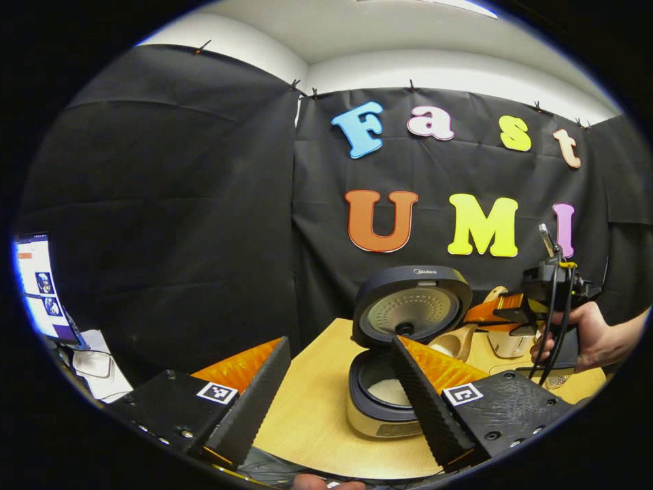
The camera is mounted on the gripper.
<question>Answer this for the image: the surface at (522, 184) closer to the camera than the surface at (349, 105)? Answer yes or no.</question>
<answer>yes</answer>
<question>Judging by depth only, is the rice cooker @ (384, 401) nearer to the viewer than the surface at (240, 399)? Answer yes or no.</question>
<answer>no</answer>
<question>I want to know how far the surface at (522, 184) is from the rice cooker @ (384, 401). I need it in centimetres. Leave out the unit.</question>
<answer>109.2</answer>
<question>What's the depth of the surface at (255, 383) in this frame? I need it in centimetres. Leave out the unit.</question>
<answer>8.0</answer>
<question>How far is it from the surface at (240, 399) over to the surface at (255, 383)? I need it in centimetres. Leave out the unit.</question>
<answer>1.7</answer>
